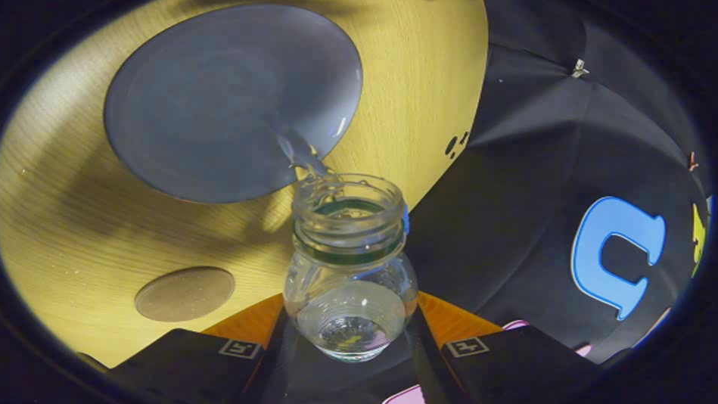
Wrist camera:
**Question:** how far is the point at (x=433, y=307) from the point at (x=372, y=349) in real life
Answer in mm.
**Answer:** about 40 mm

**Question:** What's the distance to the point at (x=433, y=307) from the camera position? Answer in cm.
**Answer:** about 10.8 cm

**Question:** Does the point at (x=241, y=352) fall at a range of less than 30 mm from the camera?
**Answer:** no

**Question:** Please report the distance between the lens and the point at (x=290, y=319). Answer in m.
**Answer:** about 0.107 m

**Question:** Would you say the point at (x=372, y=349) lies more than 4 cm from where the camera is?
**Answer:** yes

